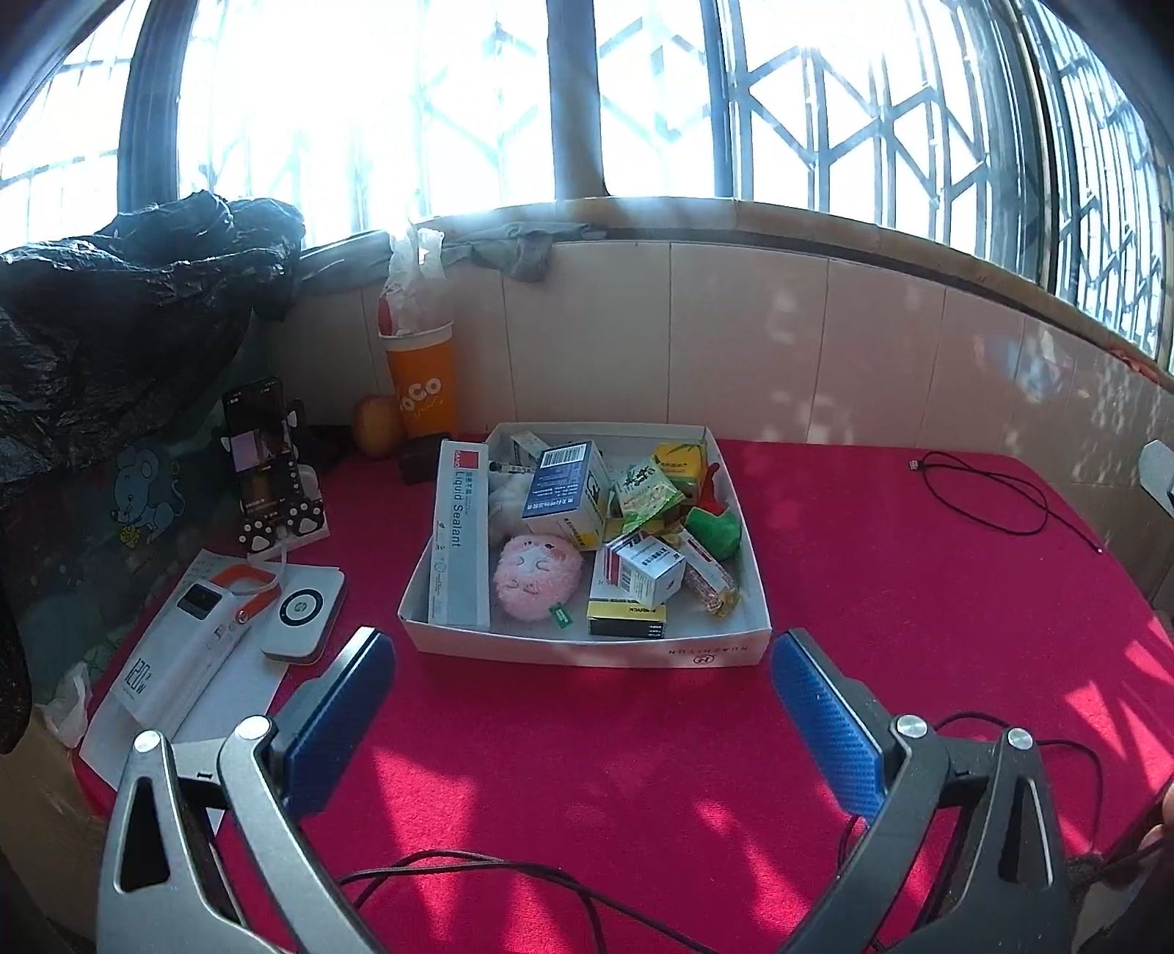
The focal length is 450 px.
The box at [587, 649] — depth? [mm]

It's about 274 mm away.

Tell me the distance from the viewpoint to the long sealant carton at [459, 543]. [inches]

Depth: 13.0 in.

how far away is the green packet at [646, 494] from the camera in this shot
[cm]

Its depth is about 34.0 cm.

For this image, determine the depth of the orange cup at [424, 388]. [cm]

Looks like 47.9 cm.

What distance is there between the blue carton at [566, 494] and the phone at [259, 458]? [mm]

Estimated: 336 mm.

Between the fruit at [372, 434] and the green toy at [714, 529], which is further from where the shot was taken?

The farther one is the fruit.

